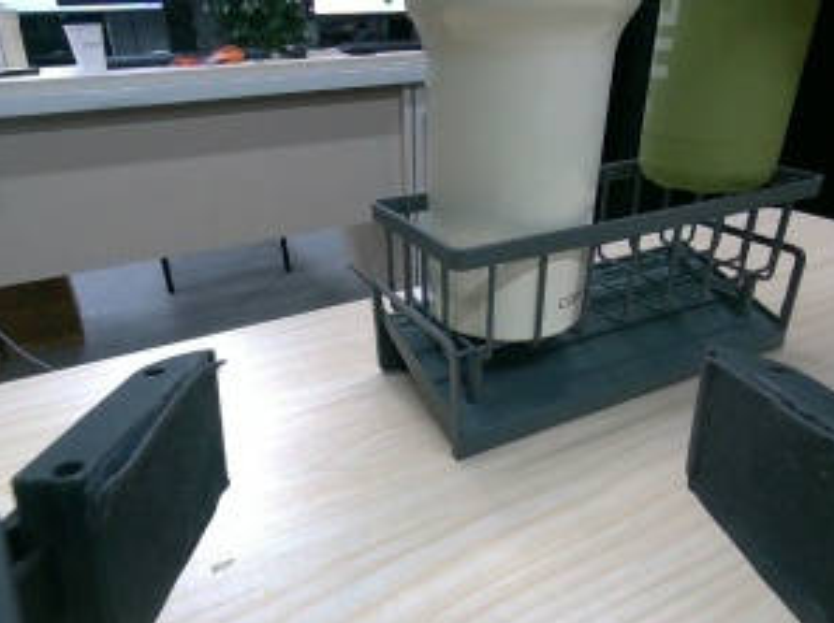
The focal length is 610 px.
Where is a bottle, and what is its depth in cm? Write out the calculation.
Location: (731, 43)
Edge pixels: (649, 80), (793, 102)
Span in the image = √((793 − 649)² + (102 − 80)²) = 146 px
Physical span ≈ 7.0 cm
Distance = focal length × physical span / span in the image = 610 × 7.0 / 146 = 29.2 cm
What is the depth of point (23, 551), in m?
0.06
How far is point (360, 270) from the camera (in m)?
2.20
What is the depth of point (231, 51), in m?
1.49
